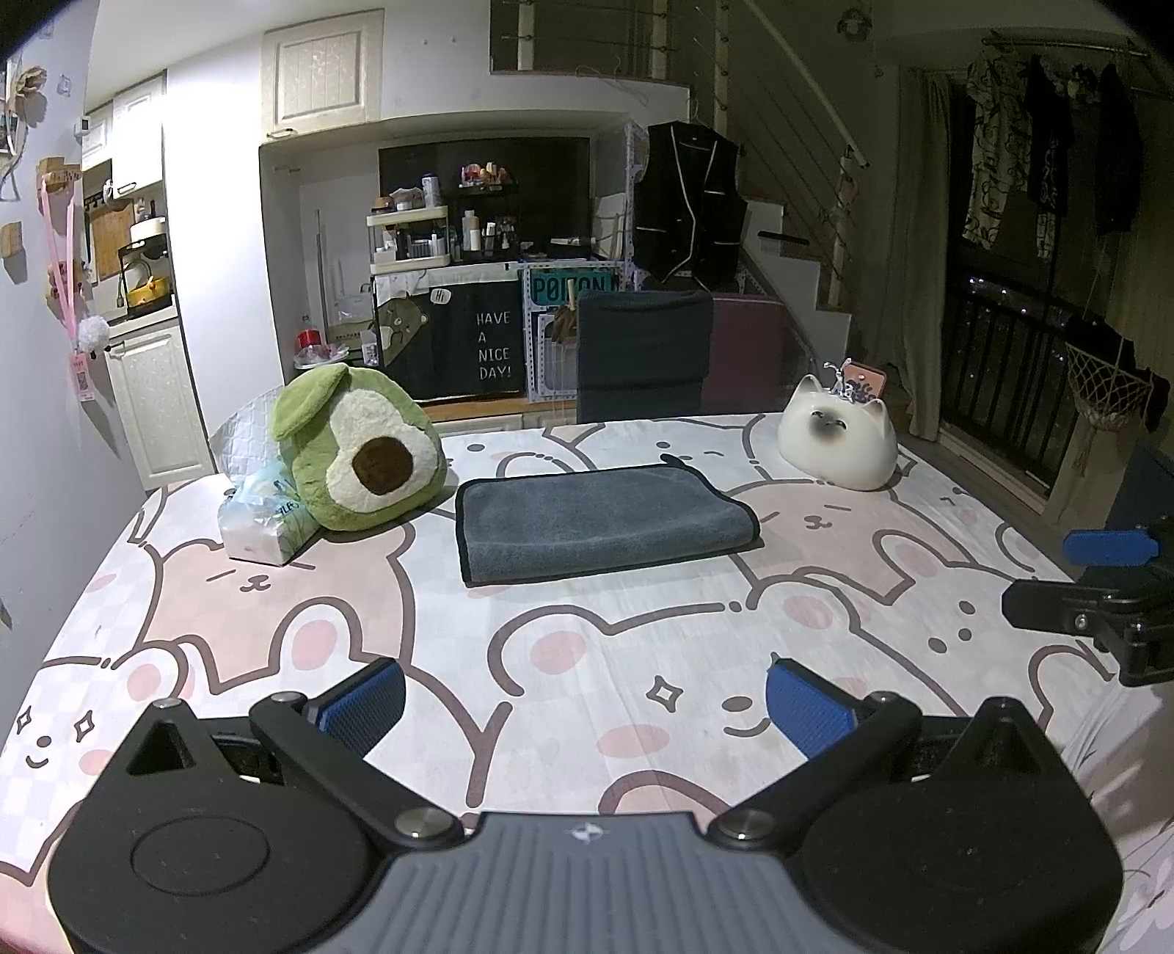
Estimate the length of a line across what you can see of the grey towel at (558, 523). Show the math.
Real size ≈ 29.6 cm
Edges: (456, 537), (733, 500)
Size in the image = √((733 - 456)² + (537 - 500)²) = 279 px
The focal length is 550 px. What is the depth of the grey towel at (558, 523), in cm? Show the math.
Distance from the camera = focal length × real size / size in the image = 550 × 29.6 / 279 = 58.4 cm
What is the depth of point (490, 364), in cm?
222.9
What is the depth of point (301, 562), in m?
0.526
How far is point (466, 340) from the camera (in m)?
2.154
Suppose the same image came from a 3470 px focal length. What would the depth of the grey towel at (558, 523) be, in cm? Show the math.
Distance from the camera = focal length × real size / size in the image = 3470 × 29.6 / 279 = 368.1 cm
